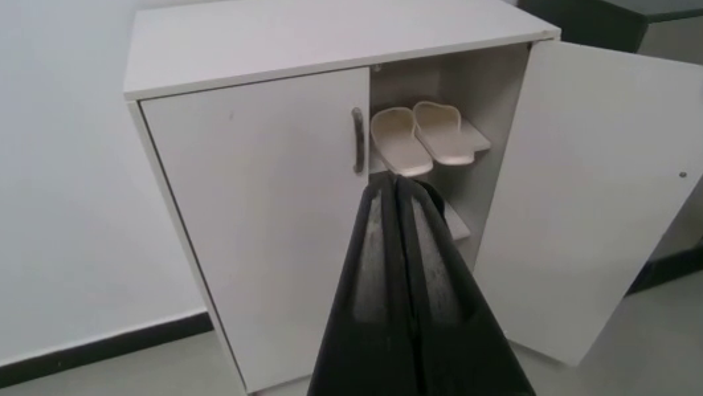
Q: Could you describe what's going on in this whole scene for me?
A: A white cabinet stands against a pale wall with dark skirting, its left door shut and its right door swung open. A pair of white slippers rests on a shelf inside. A dark gripper reaches in from the bottom of the view.
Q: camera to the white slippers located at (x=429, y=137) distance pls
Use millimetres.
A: 724
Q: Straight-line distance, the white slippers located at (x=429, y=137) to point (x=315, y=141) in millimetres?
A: 262
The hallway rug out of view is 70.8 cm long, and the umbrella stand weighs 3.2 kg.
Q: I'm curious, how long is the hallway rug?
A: 70.8 cm
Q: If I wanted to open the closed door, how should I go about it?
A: Grip its handle and pull gently.
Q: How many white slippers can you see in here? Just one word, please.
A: Two
